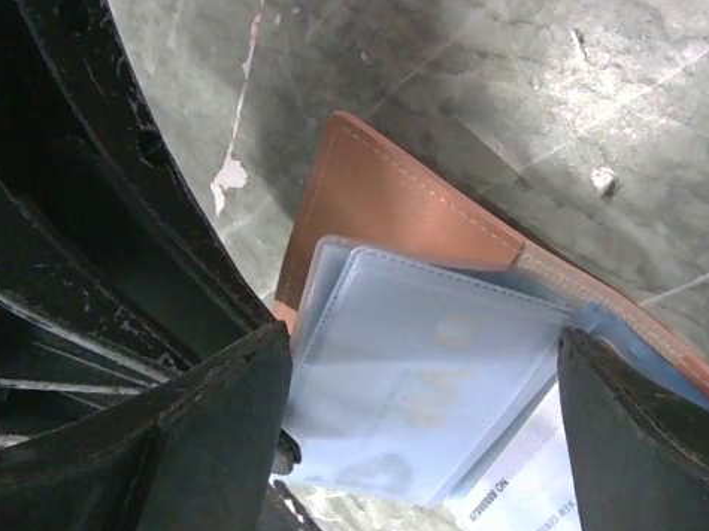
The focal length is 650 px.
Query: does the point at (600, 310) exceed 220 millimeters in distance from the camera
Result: no
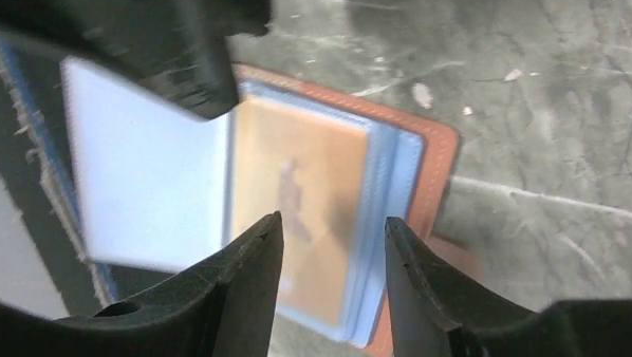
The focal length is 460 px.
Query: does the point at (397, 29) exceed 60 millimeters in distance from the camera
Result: yes
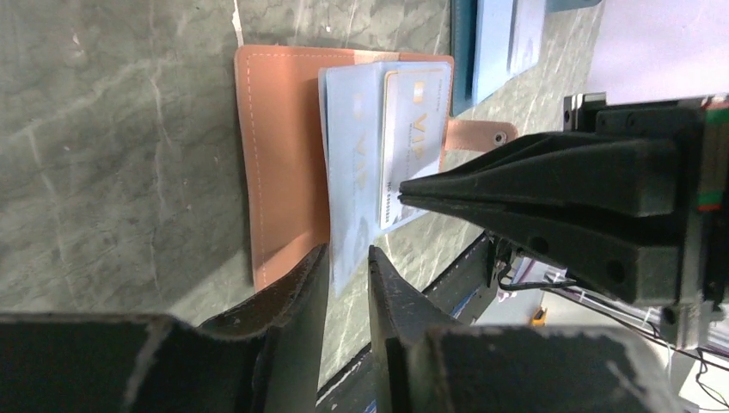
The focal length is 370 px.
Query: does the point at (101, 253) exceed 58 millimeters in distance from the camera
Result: yes
